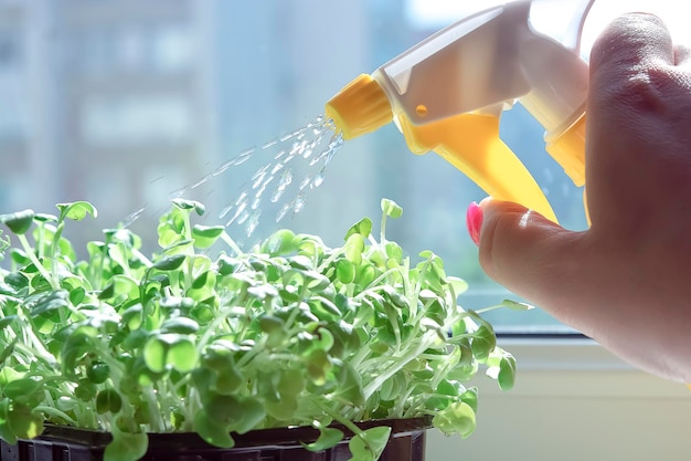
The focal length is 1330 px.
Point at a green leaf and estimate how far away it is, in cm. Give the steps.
Location: (456, 419)
Endpoints: (432, 421), (475, 418)
Span in pixels = √((475 − 432)² + (421 − 418)²) = 43 px
True span ≈ 1.3 cm
Depth = focal length × true span / span in pixels = 1330 × 1.3 / 43 = 40.2 cm
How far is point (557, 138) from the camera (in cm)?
42.7
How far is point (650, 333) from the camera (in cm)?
36.5
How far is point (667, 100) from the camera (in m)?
0.381
